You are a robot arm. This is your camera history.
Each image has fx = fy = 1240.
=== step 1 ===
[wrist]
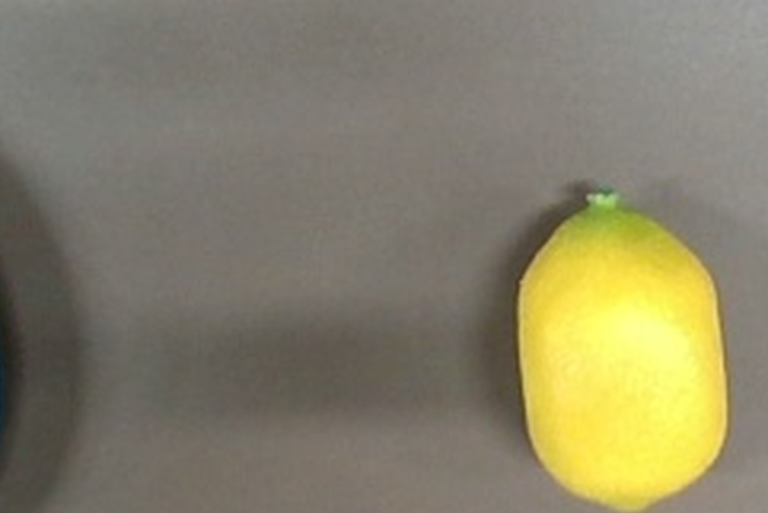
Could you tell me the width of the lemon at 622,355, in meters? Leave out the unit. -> 0.058
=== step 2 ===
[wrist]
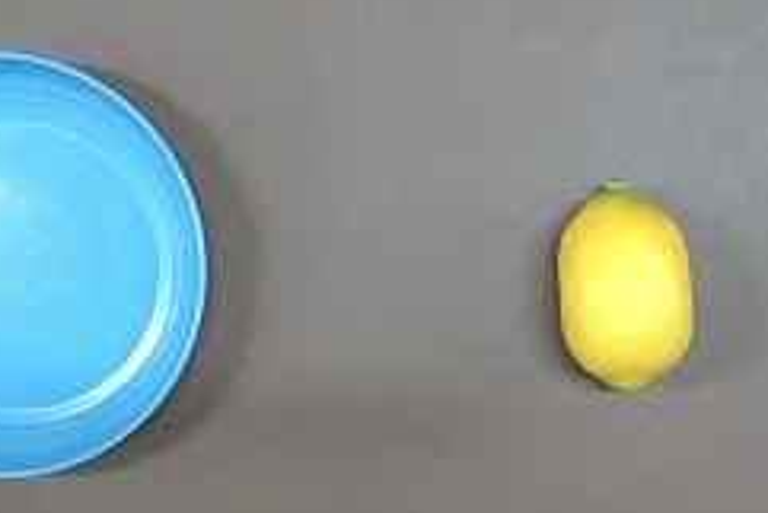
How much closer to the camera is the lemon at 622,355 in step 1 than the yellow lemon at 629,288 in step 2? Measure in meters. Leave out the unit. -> 0.193
